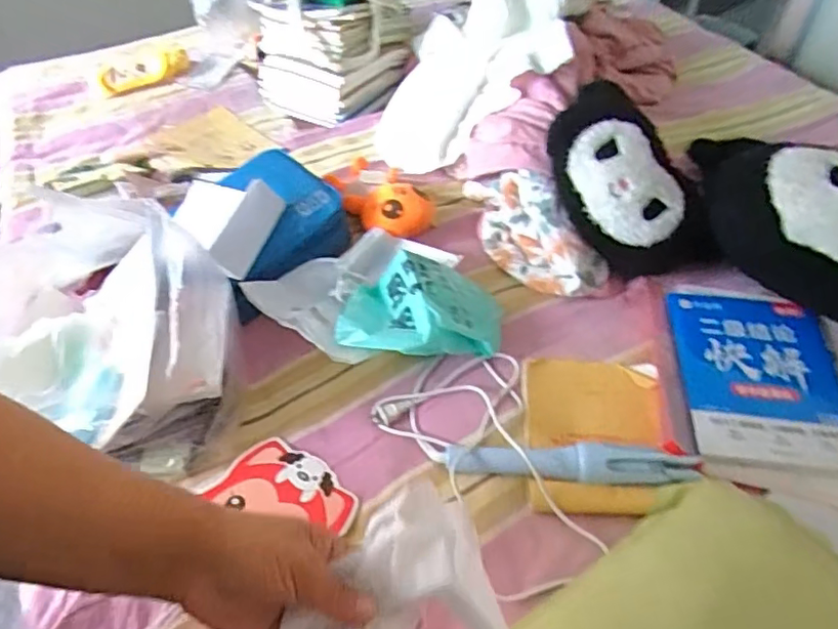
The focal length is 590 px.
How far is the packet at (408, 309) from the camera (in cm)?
78.9
